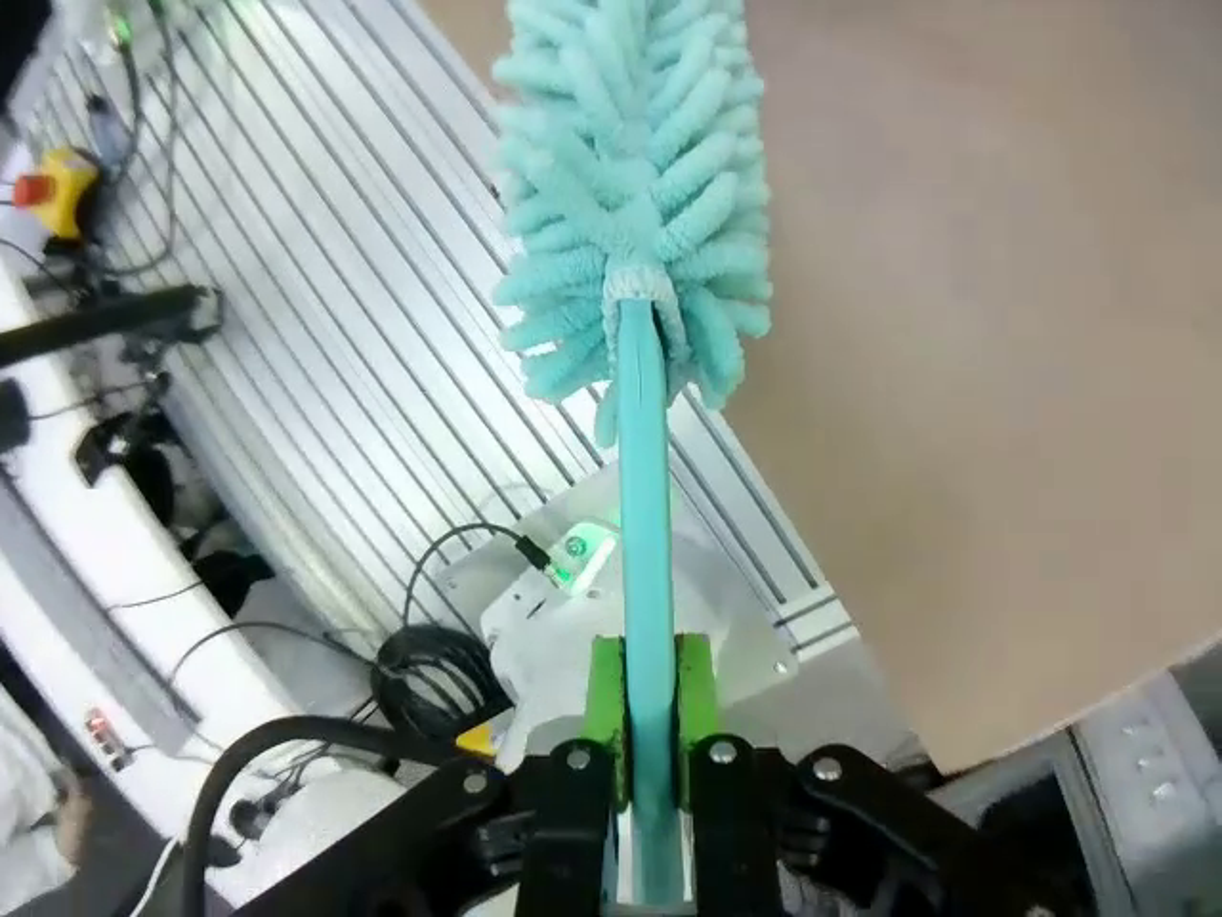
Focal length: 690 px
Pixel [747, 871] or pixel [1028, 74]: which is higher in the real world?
It's pixel [747, 871].
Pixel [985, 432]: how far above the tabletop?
Its height is 0.137 m.
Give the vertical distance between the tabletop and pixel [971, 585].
Its height is 0.136 m.
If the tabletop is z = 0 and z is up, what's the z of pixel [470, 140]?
Its height is 0.000 m.
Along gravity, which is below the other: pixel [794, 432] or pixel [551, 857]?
It's pixel [794, 432].
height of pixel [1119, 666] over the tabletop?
Its height is 0.135 m.
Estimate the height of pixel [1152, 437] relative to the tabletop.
It's 0.137 m up.
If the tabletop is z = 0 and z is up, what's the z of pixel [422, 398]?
Its height is 0.000 m.
